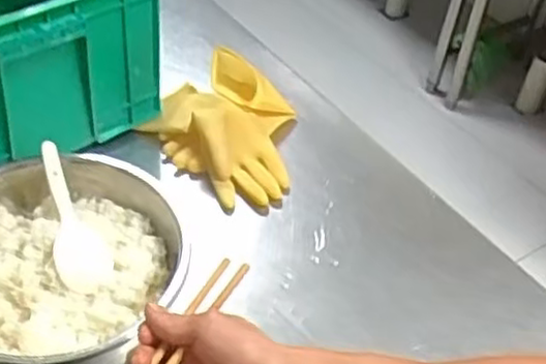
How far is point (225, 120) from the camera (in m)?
0.977
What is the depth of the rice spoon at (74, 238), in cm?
80.0
